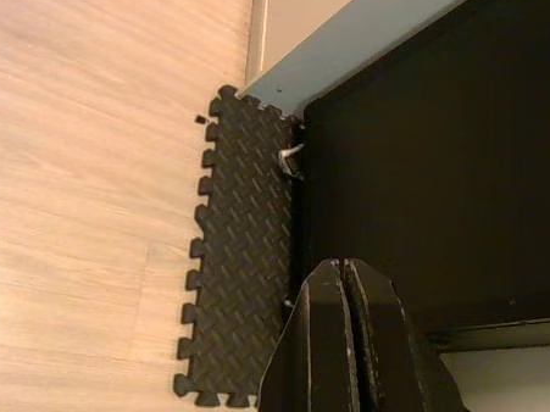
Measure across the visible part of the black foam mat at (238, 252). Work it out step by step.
True span: about 56.5 cm
Endpoints: (225, 403), (252, 97)
Apparent span = sqrt((252 - 225)^2 + (403 - 97)^2) = 307 px
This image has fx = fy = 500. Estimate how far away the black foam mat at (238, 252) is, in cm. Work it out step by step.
Distance from the camera = focal length * true span / apparent span = 500 * 56.5 / 307 = 92.0 cm
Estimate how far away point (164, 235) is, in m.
0.801
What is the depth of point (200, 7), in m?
0.984
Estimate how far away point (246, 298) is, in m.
0.846
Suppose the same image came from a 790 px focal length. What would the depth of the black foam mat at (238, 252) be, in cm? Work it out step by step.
Distance from the camera = focal length * true span / apparent span = 790 * 56.5 / 307 = 145.4 cm
